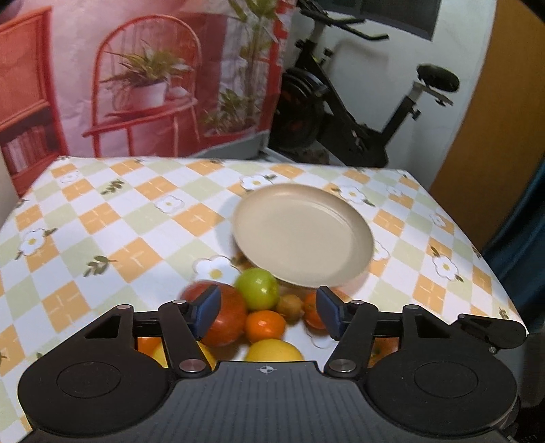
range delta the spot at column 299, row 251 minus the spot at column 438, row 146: -78.1 cm
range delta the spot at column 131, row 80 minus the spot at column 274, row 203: 23.6 cm
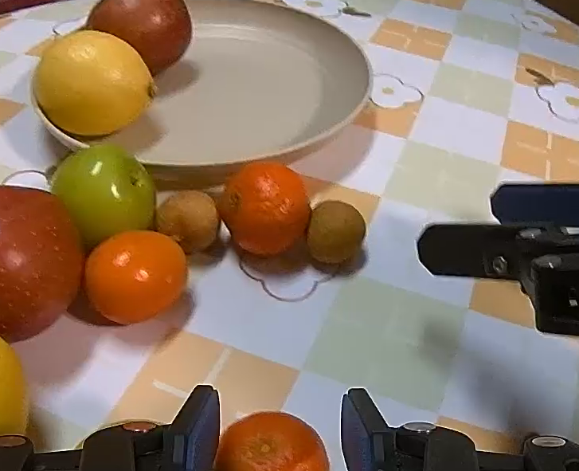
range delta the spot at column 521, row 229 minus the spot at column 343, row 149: -14.3 cm
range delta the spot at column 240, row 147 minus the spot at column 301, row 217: 6.4 cm
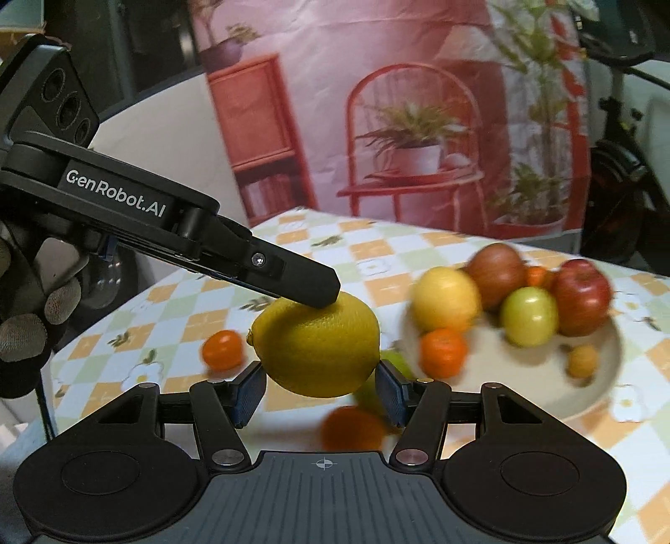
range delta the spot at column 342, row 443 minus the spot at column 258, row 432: -3.0 cm
